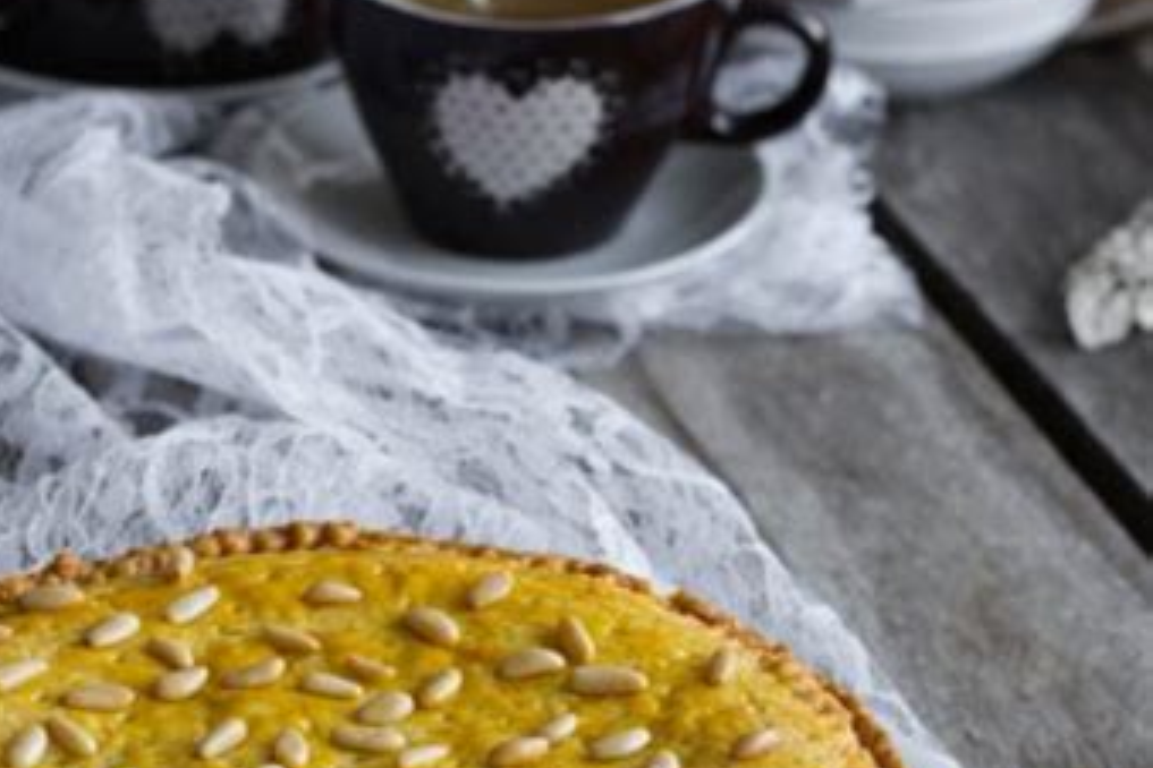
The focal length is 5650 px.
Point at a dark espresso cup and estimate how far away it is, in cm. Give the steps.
Location: (549, 79)
Endpoints: (348, 73), (828, 42)
Span in pixels = sqrt((828 - 348)^2 + (73 - 42)^2) = 481 px
Actual span: about 11.8 cm
Depth = focal length * actual span / span in pixels = 5650 * 11.8 / 481 = 138.6 cm
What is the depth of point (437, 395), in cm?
128.5
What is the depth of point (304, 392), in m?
1.284
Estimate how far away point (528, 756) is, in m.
1.070
